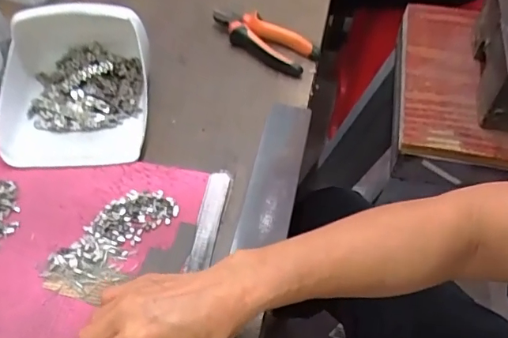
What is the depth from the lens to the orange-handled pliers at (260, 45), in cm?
62.2
